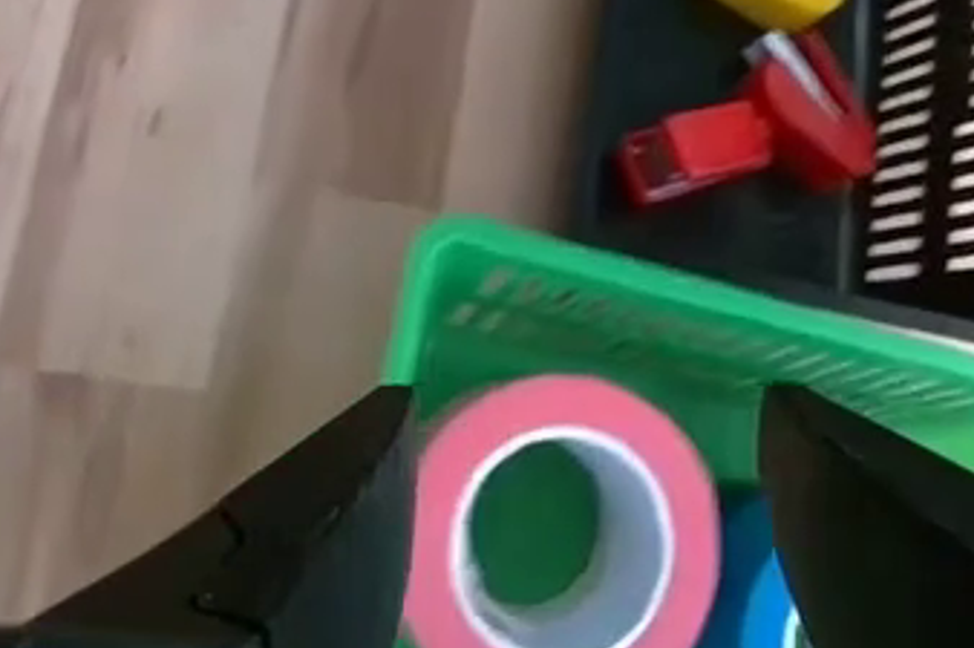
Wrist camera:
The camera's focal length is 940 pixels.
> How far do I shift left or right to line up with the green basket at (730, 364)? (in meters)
0.038 m to the right, approximately.
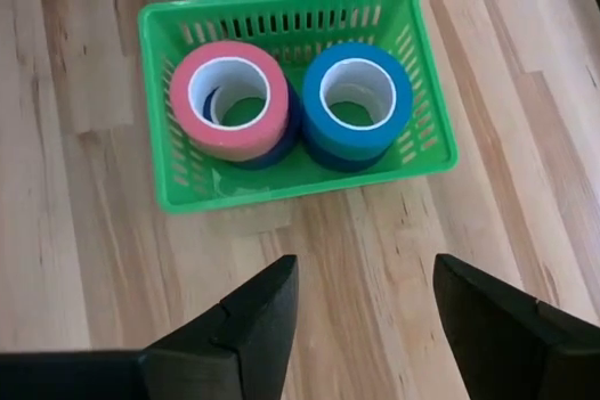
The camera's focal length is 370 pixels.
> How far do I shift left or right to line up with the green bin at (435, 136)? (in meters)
0.044 m to the right, approximately.
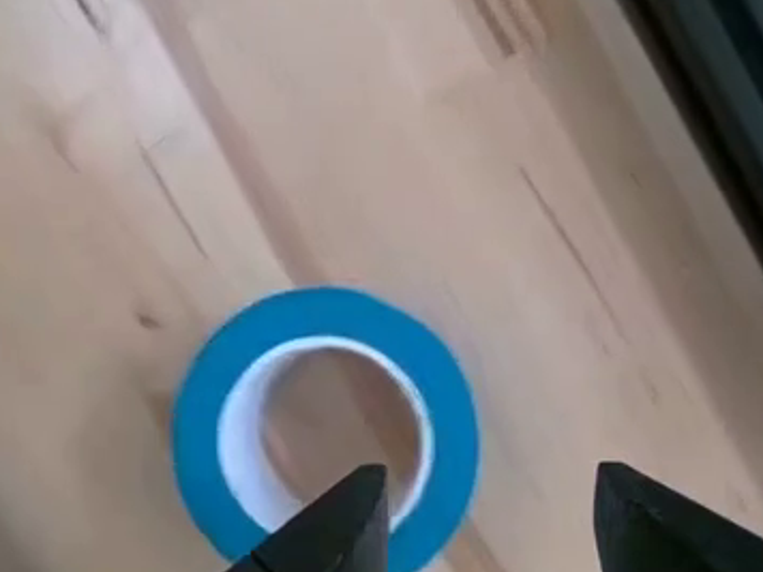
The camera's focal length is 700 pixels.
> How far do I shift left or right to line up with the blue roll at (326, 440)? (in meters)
0.035 m to the left, approximately.
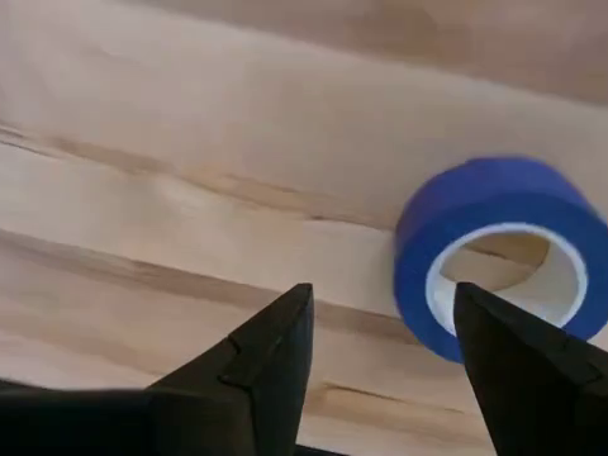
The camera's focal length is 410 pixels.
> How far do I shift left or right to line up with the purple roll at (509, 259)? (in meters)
0.043 m to the right, approximately.
